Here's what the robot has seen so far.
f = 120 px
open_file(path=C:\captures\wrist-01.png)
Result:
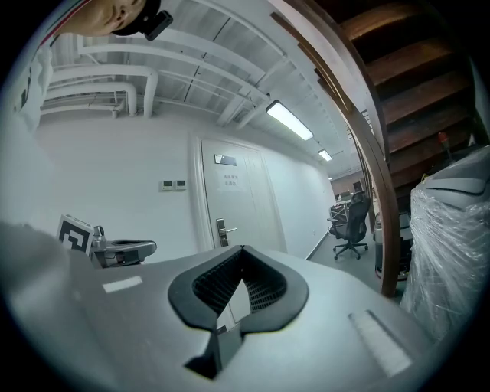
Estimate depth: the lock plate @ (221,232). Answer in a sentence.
That's 3.2 feet.
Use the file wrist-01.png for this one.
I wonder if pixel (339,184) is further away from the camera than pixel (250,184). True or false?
true
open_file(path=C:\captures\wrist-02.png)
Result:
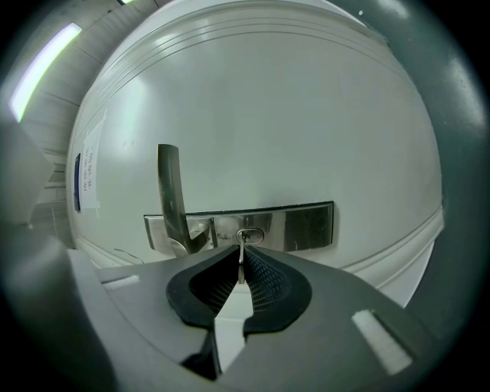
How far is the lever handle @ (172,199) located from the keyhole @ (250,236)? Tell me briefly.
Just about 0.4 feet.
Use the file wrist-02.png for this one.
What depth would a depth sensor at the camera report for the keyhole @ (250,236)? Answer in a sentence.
That's 0.5 feet.
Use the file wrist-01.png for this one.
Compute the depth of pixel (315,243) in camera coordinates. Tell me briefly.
Approximately 6.6 feet.
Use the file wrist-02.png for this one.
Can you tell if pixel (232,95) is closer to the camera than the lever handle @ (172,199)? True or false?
false
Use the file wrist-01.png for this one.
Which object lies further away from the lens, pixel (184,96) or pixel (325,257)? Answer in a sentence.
Pixel (325,257) is more distant.
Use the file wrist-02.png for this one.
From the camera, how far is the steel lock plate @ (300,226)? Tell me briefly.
0.5 feet, roughly.
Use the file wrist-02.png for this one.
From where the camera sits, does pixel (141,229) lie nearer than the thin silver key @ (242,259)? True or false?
false
